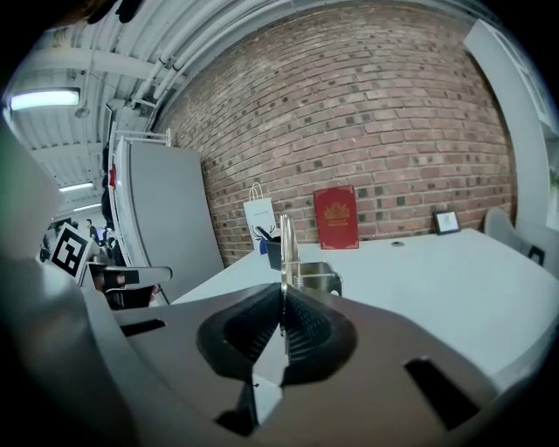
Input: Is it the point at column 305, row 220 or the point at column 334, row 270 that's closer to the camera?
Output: the point at column 334, row 270
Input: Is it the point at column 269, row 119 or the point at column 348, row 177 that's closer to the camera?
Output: the point at column 348, row 177
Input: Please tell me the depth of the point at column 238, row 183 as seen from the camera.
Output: around 82.3 cm
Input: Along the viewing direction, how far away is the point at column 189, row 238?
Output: around 74.0 cm
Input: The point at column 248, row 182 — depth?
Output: around 78.6 cm
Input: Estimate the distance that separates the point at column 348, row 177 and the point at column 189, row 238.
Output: around 96.2 cm
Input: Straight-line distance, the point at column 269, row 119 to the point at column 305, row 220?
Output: around 61.1 cm
